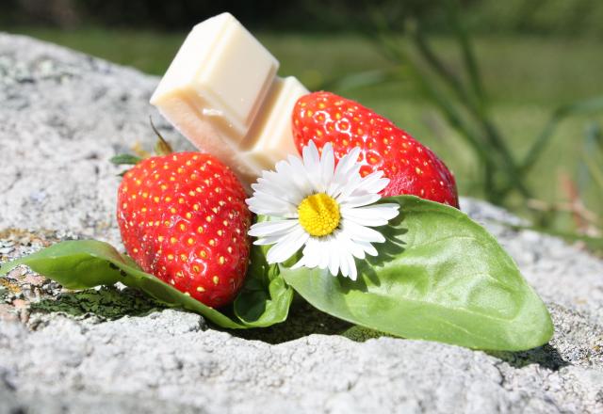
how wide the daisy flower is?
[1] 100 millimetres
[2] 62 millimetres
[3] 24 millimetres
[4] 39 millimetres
3

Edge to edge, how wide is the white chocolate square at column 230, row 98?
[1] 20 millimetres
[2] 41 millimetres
1

